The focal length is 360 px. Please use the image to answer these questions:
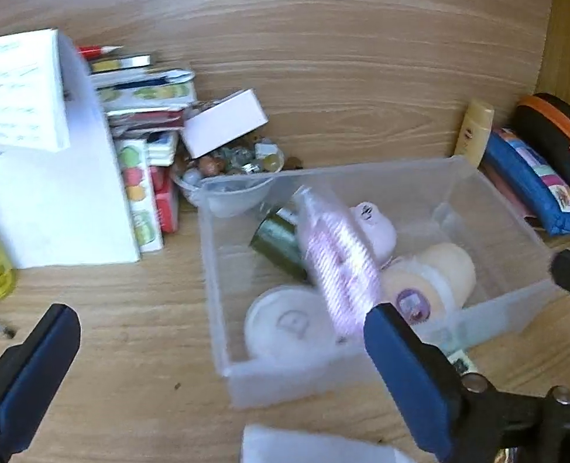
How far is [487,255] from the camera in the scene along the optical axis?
30.8 cm

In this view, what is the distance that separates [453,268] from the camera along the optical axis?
23.5 centimetres

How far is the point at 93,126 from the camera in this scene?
209 mm

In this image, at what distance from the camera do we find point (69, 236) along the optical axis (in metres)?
0.269

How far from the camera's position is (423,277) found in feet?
0.725

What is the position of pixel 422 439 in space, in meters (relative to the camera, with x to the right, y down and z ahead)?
(0.035, 0.050, 0.073)

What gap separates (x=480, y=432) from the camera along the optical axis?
59mm

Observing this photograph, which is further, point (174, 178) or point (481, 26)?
point (481, 26)

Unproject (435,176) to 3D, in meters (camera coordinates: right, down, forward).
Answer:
(0.149, -0.051, 0.330)

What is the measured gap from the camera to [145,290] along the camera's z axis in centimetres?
28.1

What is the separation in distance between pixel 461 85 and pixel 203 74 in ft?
1.062

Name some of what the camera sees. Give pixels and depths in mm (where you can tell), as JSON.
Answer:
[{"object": "bagged pink rope", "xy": [337, 274]}, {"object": "clear plastic bin", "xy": [498, 204]}, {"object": "white lid", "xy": [282, 327], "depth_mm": 231}, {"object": "white folder", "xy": [59, 192], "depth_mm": 240}, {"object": "dark green bottle", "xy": [276, 239], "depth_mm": 268}]

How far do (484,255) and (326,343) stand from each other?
0.195m

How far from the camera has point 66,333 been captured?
0.285 feet

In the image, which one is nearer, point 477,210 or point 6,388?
point 6,388

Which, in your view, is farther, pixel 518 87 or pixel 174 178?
pixel 518 87

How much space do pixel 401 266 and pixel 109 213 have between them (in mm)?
225

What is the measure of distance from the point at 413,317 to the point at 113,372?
216 millimetres
